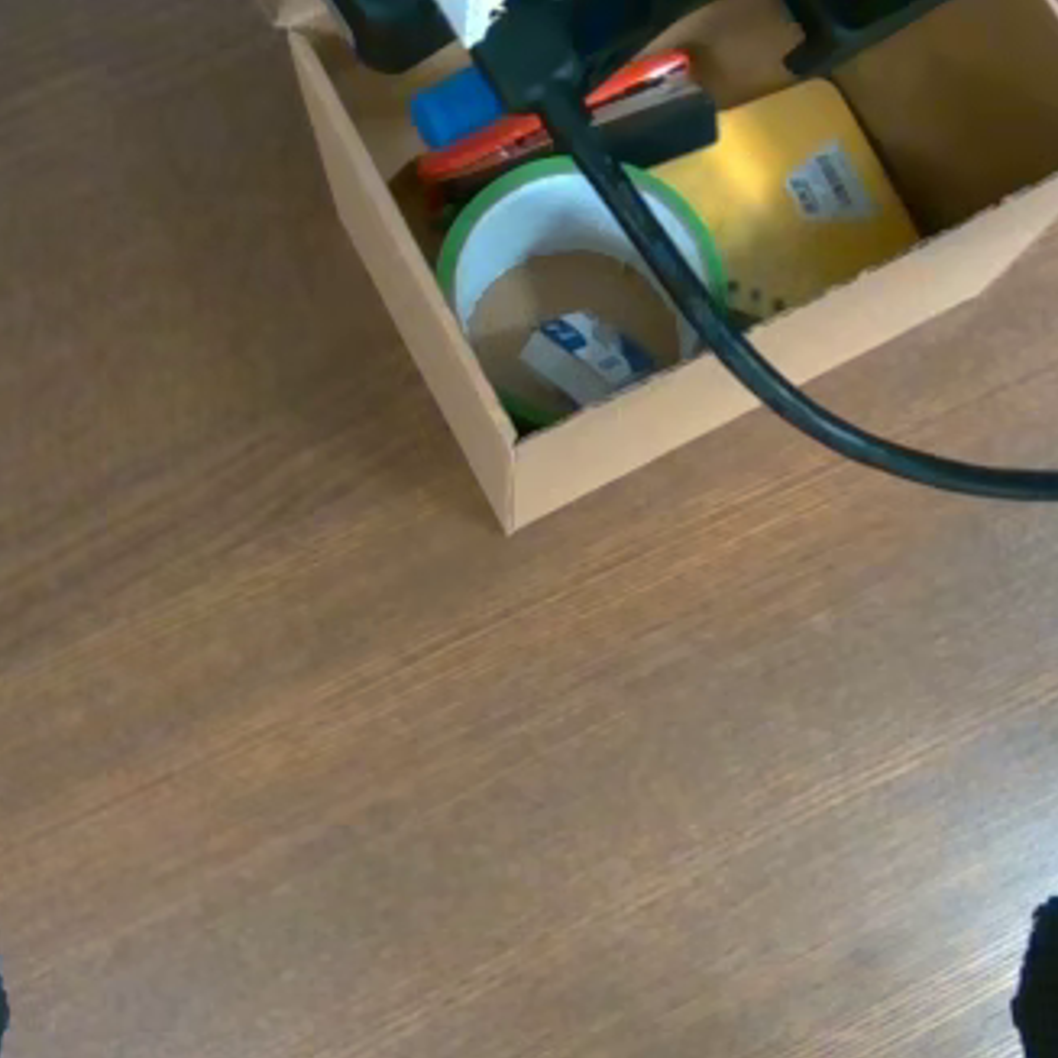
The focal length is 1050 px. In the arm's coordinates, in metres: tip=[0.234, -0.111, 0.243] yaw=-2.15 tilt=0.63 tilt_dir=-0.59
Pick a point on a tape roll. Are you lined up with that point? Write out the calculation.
Tape roll: pixel (532, 218)
Going straight down, the gripper lands at: (513, 821)
Offset right in the image ≈ 0.005 m
Offset up in the image ≈ 0.195 m
Image right, in the arm's axes = (cos(yaw), sin(yaw)) = (cos(-2.15), sin(-2.15)) = (-0.547, -0.837)
Image up, in the arm's axes = (-sin(yaw), cos(yaw)) = (0.837, -0.547)
Move = offset right × image right + offset up × image up = 0.005 × (-0.547, -0.837) + 0.195 × (0.837, -0.547) = (0.160, -0.111) m
New position = tip + move = (0.234, -0.111) + (0.160, -0.111) = (0.394, -0.222) m
Length of the move = √(0.160² + (-0.111)²) = 0.195 m
Lined up (within 0.02 m)? 0.195 ≥ 0.02, so no
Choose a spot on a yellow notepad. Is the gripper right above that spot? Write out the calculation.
Yellow notepad: pixel (791, 192)
Going straight down, the gripper lands at: (513, 821)
Offset right in the image ≈ 0.094 m
Offset up in the image ≈ 0.212 m
Image right, in the arm's axes = (cos(yaw), sin(yaw)) = (cos(-2.15), sin(-2.15)) = (-0.547, -0.837)
Image up, in the arm's axes = (-sin(yaw), cos(yaw)) = (0.837, -0.547)
Move = offset right × image right + offset up × image up = 0.094 × (-0.547, -0.837) + 0.212 × (0.837, -0.547) = (0.126, -0.195) m
New position = tip + move = (0.234, -0.111) + (0.126, -0.195) = (0.360, -0.306) m
Length of the move = √(0.126² + (-0.195)²) = 0.232 m
Lined up (within 0.02 m)? 0.232 ≥ 0.02, so no
